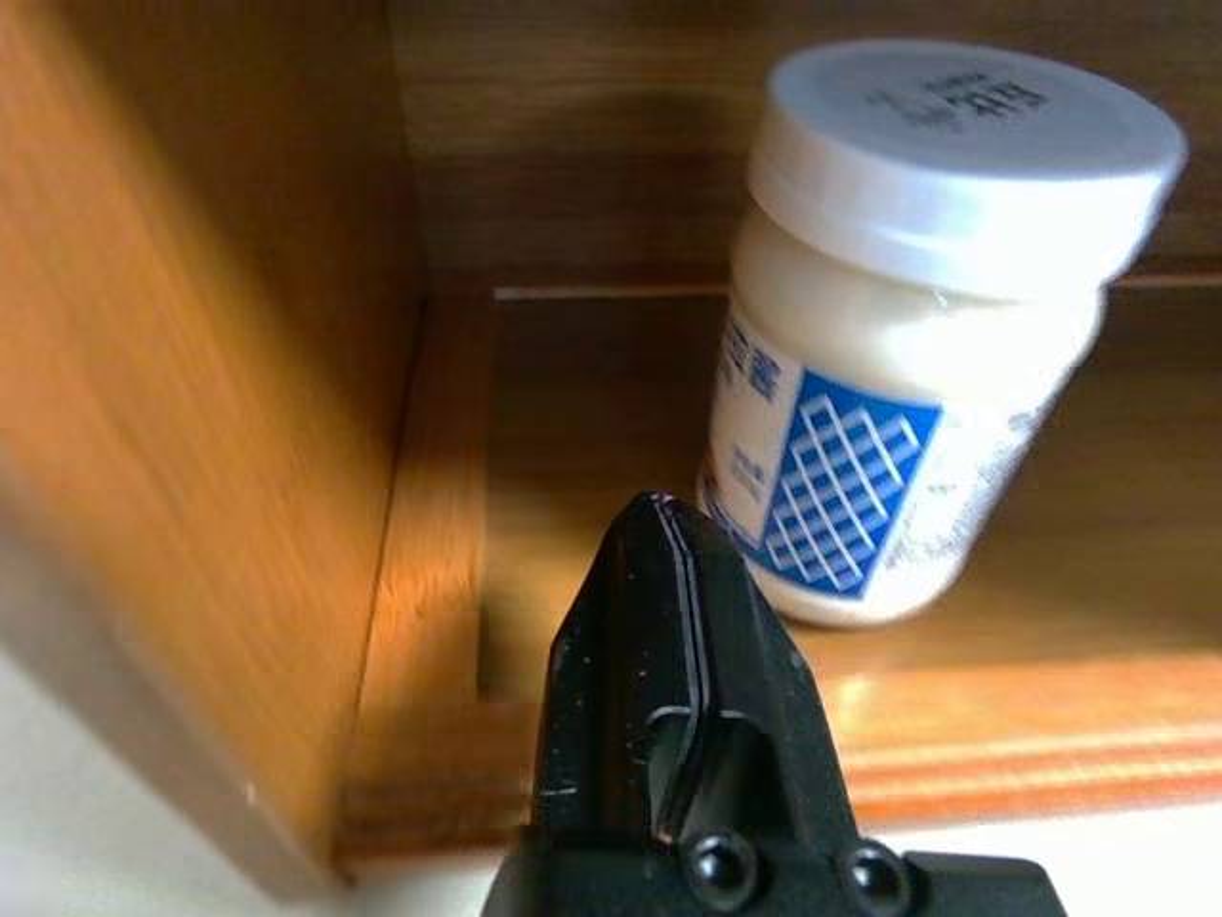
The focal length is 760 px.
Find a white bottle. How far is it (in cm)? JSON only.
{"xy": [951, 195], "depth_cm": 9.0}
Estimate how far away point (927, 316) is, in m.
0.102
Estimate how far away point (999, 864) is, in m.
0.064
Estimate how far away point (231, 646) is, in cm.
8.0
